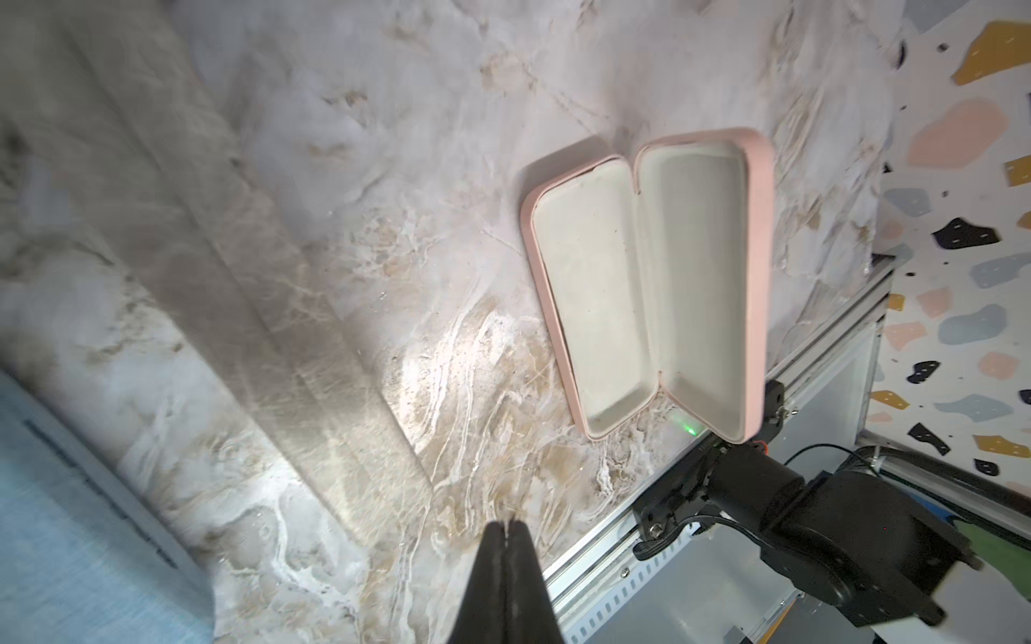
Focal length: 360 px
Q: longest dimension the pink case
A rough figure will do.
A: 7 inches.
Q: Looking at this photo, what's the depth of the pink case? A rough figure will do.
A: 7 inches.
